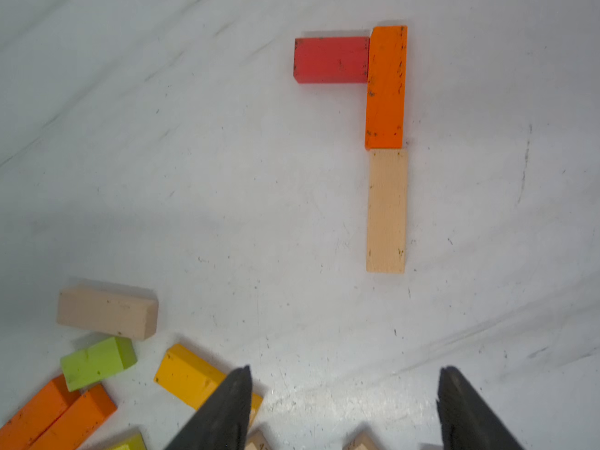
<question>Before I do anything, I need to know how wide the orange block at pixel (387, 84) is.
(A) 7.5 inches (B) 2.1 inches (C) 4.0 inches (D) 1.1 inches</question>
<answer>(D) 1.1 inches</answer>
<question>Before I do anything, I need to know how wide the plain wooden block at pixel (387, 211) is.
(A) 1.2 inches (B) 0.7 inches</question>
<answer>(A) 1.2 inches</answer>
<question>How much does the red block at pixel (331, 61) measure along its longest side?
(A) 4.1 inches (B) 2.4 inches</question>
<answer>(B) 2.4 inches</answer>
